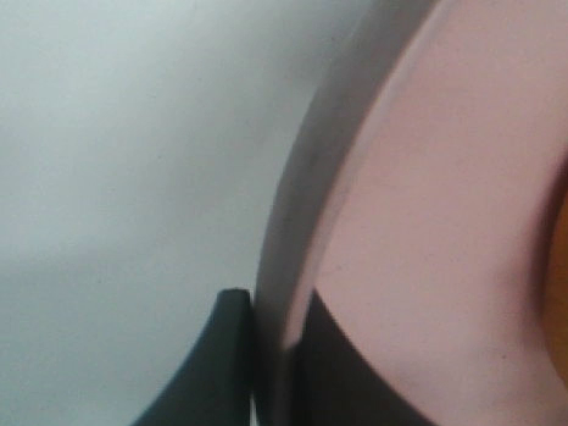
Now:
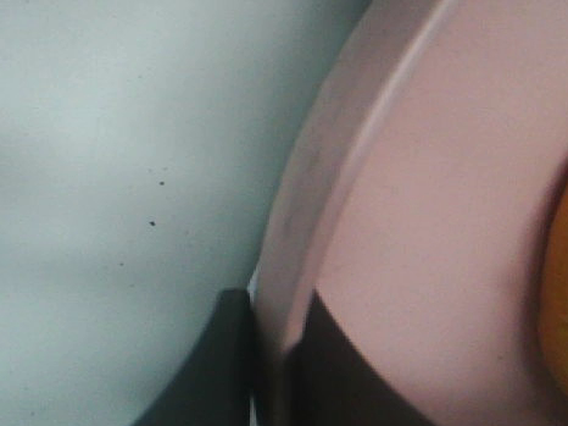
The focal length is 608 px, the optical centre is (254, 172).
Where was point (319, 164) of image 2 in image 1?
moved
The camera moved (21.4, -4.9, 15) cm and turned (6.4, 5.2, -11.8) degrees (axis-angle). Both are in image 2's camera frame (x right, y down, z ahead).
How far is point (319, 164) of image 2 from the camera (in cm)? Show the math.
Same point in image 1: it moved, so can't triangulate
Depth ≈ 9.2 cm
